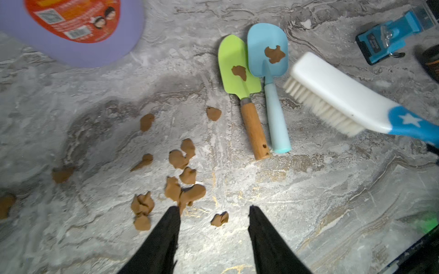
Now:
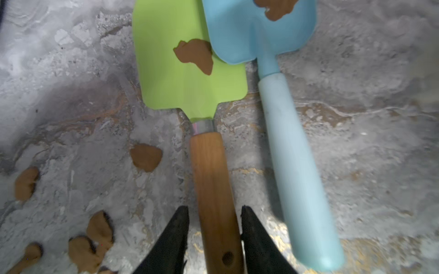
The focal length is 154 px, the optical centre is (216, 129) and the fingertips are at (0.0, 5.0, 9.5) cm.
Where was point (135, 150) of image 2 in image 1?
[209, 110]
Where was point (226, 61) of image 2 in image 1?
[253, 75]
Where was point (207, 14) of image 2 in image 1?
[247, 56]
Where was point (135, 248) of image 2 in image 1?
[205, 158]
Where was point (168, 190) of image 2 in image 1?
[223, 130]
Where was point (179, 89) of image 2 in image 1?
[234, 85]
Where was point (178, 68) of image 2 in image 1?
[233, 77]
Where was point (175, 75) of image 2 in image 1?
[232, 78]
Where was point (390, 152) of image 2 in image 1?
[313, 121]
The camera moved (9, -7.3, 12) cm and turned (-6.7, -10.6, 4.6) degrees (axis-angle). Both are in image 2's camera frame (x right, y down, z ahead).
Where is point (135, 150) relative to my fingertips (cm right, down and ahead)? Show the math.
In image 1: (209, 110)
Lens distortion: small
With the camera's turn undone = (209, 110) rotated by (6.7, 10.6, -4.6) degrees = (235, 91)
Shift in x = 235 - 135 = 100 px
Pixels from centre = 235 - 216 = 19 px
Depth = (focal length * move right - pixels from centre * move ahead) / shift = (154 * 9 - 19 * 12) / 100 = (1386 - 228) / 100 = 1158 / 100 = 11.6 cm
Right of the camera = (x - centre x) * depth / focal length = (135 - 216) * 11.6 / 154 = -6.1 cm
Down from the camera = (y - centre y) * depth / focal length = (150 - 129) * 11.6 / 154 = 1.6 cm
From the fingertips = (right, down, depth) - fingertips = (-6.1, 1.6, 11.6) - (0.0, 5.0, 9.5) = (-6.1, -3.4, 2.1) cm
If I closed now, would that point be between the fingertips? no
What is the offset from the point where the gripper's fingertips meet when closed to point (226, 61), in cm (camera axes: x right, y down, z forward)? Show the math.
In image 1: (253, 75)
Lens distortion: small
With the camera's turn undone = (253, 75) rotated by (6.7, 10.6, -4.6) degrees = (282, 45)
Shift in x = 282 - 226 = 56 px
Pixels from centre = 282 - 216 = 66 px
Depth = (focal length * move right - pixels from centre * move ahead) / shift = (154 * 9 - 66 * 12) / 56 = (1386 - 792) / 56 = 594 / 56 = 10.6 cm
Right of the camera ~ 0.7 cm
Down from the camera ~ -4.4 cm
From the fingertips = (right, down, depth) - fingertips = (0.7, -4.4, 10.6) - (0.0, 5.0, 9.5) = (0.7, -9.4, 1.1) cm
If I closed now, would that point be between the fingertips? no
